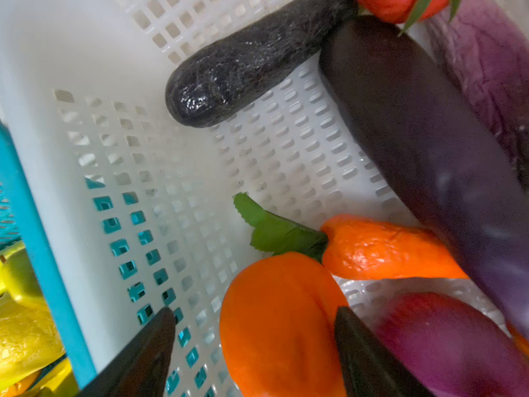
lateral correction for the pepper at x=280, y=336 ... Right: 1 centimetre
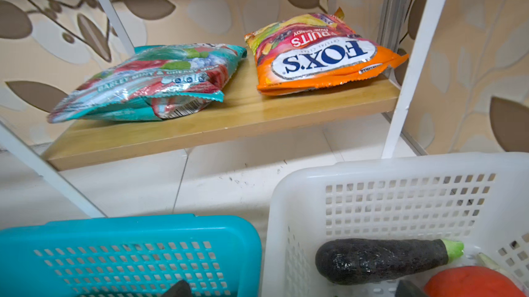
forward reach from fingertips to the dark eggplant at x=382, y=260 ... 8 centimetres
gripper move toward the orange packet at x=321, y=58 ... Right: 3 centimetres, up: 9 centimetres, forward: 15 centimetres
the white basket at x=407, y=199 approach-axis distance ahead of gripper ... 11 centimetres
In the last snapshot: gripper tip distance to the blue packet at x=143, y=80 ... 17 centimetres
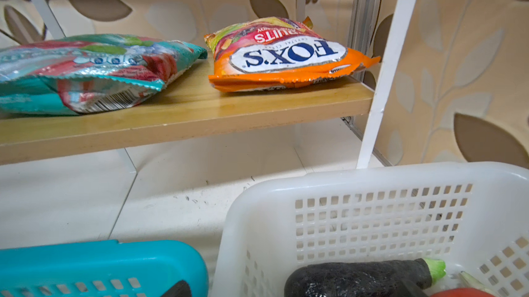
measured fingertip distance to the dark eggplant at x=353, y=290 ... 10 centimetres
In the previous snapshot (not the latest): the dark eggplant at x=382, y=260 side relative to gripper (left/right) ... Right
